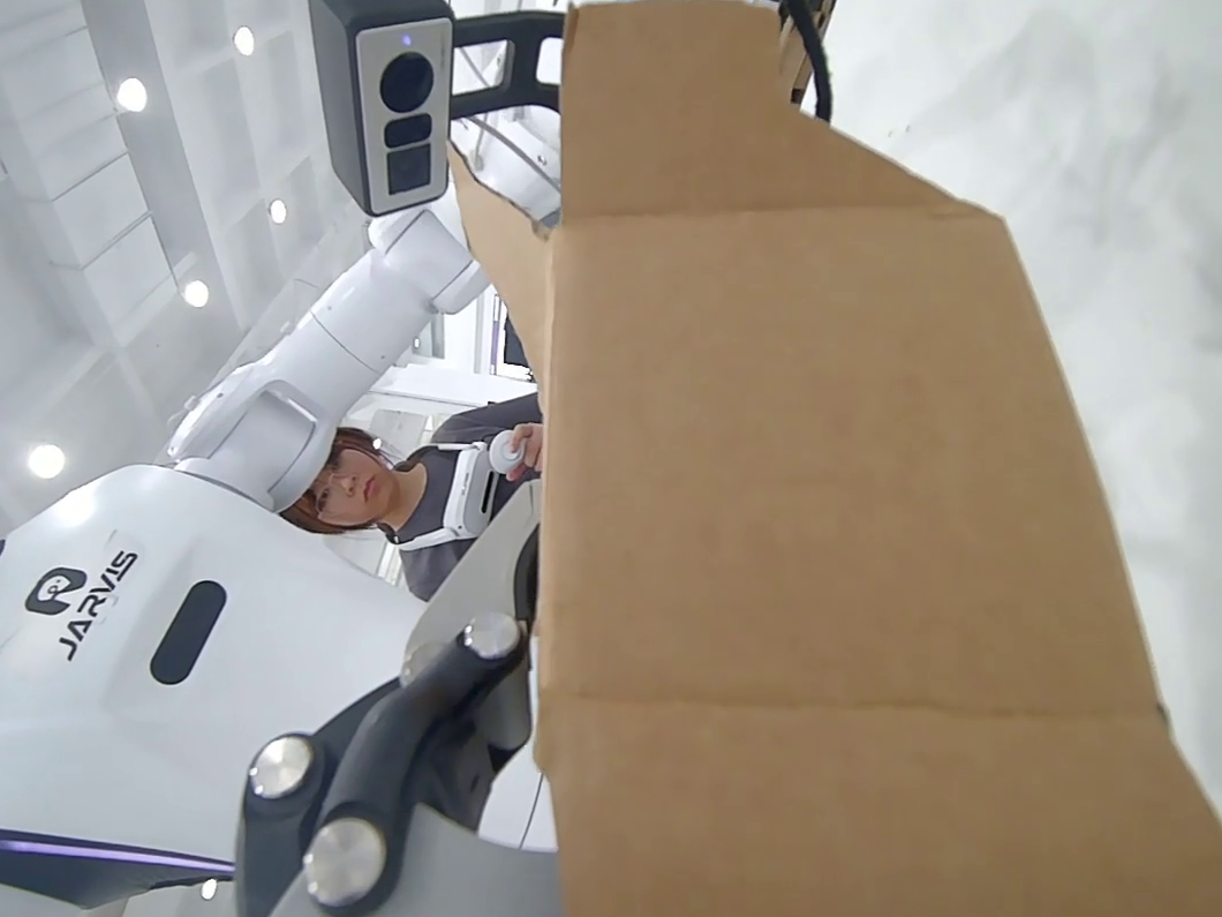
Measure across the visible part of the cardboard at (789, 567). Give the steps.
Physical size ≈ 6.7 cm
Endpoints: (539, 607), (1110, 517)
Size in the image = sqrt((1110 - 539)^2 + (607 - 517)^2) = 578 px
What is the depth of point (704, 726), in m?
0.057
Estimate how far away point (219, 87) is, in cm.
421.3
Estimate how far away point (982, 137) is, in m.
0.290
